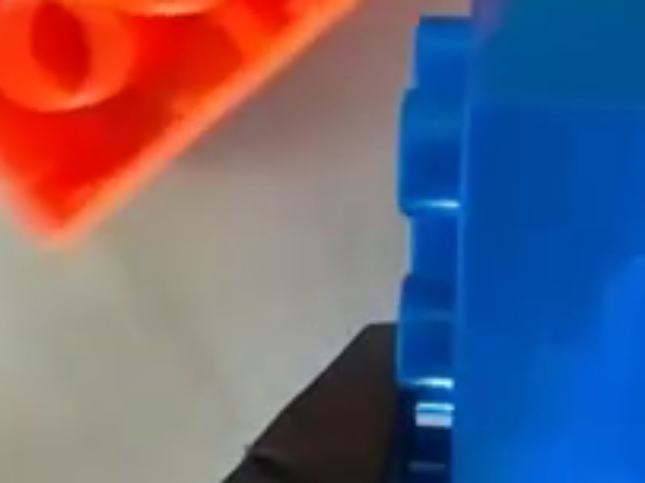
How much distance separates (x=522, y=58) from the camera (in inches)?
2.71

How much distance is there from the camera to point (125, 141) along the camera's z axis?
11.5 cm

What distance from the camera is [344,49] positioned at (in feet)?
0.408

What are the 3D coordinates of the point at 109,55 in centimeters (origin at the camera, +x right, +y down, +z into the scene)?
(-2.2, -1.9, 10.9)

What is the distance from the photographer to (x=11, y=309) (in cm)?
15.1

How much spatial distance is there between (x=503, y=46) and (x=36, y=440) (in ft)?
0.366

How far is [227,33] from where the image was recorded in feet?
0.354

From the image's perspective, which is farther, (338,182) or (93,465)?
(93,465)

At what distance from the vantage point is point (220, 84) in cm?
11.0

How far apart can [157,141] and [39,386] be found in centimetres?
5.6

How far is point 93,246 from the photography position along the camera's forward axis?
0.471ft

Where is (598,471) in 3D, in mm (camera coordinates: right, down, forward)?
(20, 17, 74)

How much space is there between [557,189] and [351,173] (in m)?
0.066

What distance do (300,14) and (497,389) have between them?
1.95 inches

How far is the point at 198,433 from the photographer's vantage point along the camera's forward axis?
0.151 meters

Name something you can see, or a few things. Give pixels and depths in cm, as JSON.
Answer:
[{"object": "blue block", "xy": [579, 351], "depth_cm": 7.0}]
